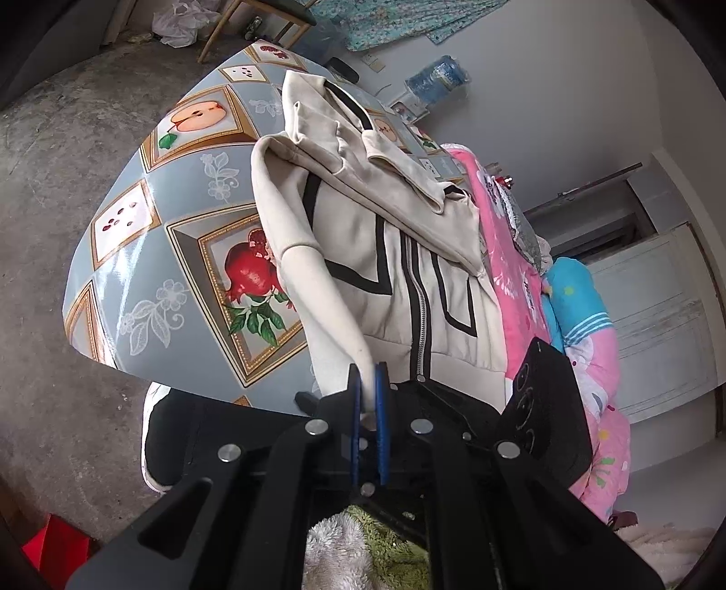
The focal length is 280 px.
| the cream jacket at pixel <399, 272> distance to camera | 34.0 cm |
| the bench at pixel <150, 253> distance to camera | 15.4 cm |
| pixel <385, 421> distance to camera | 8.5 cm |
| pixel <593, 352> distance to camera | 82.7 cm |
